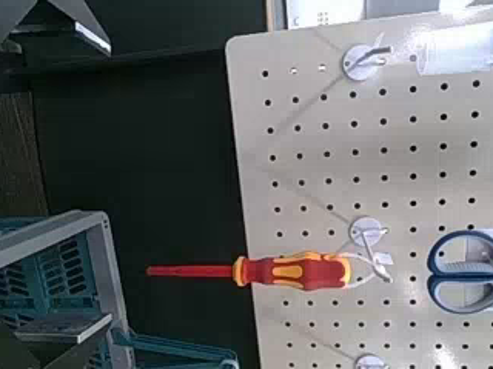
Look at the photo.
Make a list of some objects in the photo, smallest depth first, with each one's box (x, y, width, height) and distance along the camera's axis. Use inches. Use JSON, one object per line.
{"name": "red and yellow screwdriver", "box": [146, 252, 205, 39], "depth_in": 11.0}
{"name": "white hook", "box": [342, 32, 51, 49], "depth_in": 12.5}

